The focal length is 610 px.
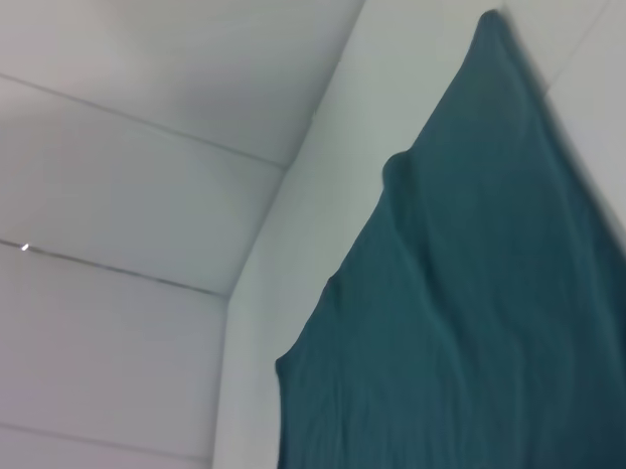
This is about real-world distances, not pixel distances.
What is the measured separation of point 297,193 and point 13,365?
0.610 meters

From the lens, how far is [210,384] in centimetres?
124.5

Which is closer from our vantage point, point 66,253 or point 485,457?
point 485,457

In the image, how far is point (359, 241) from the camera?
2.268 ft

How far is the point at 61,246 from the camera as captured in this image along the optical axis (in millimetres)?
1315

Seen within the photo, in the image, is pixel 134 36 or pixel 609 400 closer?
pixel 609 400

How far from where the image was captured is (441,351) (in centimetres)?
45.6

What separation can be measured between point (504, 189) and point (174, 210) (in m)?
0.921

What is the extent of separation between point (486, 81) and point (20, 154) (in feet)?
3.128

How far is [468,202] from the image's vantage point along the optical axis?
18.77 inches

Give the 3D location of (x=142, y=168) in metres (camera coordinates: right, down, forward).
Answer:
(-0.328, -0.127, 1.182)

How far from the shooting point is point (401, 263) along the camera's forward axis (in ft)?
1.861

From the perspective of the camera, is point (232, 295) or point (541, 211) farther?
point (232, 295)

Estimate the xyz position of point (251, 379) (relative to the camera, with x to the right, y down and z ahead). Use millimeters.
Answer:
(-103, 243, 1021)

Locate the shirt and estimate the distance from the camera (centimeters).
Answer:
(477, 324), 41.8 centimeters

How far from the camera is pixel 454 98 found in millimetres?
553

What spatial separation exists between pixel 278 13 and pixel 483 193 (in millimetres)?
642

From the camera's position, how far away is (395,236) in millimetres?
592
